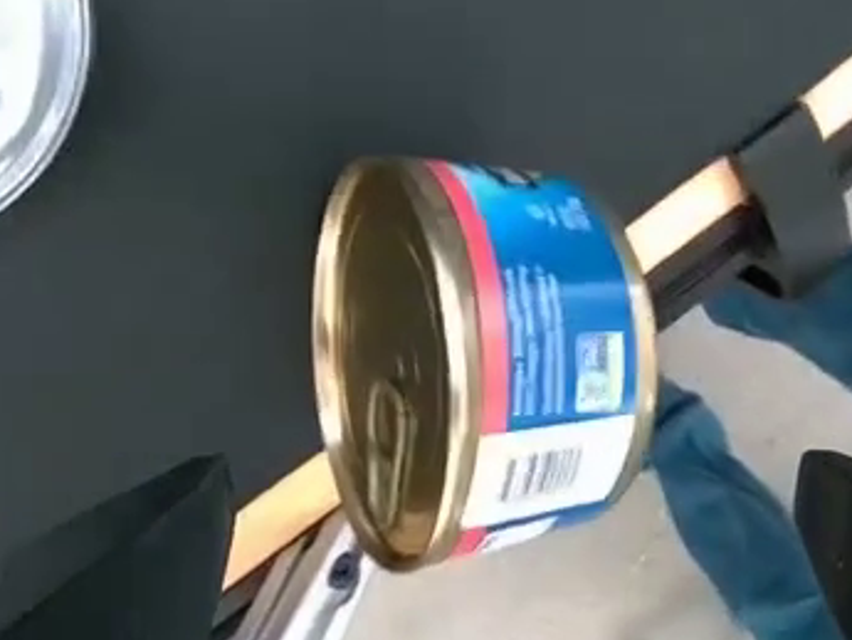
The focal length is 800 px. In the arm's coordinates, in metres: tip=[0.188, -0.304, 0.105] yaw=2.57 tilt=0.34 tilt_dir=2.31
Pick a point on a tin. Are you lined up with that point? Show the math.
Tin: at (485, 357)
Going straight down, the gripper lands at: (446, 406)
Error right in the image ≈ 0.007 m
Error up in the image ≈ 0.008 m
Image right, in the arm's axes = (cos(yaw), sin(yaw)) = (cos(2.57), sin(2.57)) = (-0.841, 0.541)
Image up, in the arm's axes = (-sin(yaw), cos(yaw)) = (-0.541, -0.841)
Move = error right * image right + error up * image up = 0.007 * (-0.841, 0.541) + 0.008 * (-0.541, -0.841) = (-0.010, -0.003) m
Target = tip + move = (0.188, -0.304) + (-0.010, -0.003) = (0.178, -0.307) m
Distance to move = sqrt((-0.010)^2 + (-0.003)^2) = 0.010 m
Lined up (within 0.02 m)? 0.010 < 0.02, so yes
